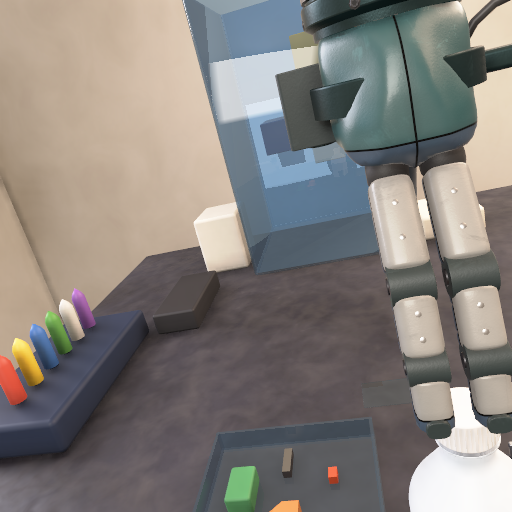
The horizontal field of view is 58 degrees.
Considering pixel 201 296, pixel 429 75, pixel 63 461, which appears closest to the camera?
pixel 429 75

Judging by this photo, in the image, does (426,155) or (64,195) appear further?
(64,195)

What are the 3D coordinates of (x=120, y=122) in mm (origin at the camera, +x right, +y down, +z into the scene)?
(-730, -719, 2493)

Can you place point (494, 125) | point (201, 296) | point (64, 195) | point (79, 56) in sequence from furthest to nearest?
point (64, 195) > point (79, 56) > point (494, 125) > point (201, 296)

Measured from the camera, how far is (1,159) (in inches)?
104.99

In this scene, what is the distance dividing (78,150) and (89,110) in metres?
0.234

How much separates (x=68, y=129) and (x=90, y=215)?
49.2 centimetres

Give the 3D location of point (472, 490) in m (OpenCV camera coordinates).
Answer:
(0.109, 0.118, 0.233)

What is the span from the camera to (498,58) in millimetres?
168

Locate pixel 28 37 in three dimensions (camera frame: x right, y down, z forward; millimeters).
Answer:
(-1180, -1134, 2401)

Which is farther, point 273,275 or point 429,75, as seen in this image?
point 273,275

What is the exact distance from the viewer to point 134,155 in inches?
100.30

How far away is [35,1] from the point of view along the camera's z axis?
2.333 meters

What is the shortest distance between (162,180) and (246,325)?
1.943 m

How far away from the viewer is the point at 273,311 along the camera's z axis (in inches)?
31.64

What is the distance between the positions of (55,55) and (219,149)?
97.8 centimetres

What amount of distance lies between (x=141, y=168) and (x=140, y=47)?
2.018 feet

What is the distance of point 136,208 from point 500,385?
8.667 ft

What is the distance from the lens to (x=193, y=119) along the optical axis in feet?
7.982

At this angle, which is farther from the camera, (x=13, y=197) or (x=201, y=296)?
(x=13, y=197)

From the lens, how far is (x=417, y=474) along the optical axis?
0.266 metres

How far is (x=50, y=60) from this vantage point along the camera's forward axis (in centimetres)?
242.7

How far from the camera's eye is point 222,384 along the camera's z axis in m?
0.632
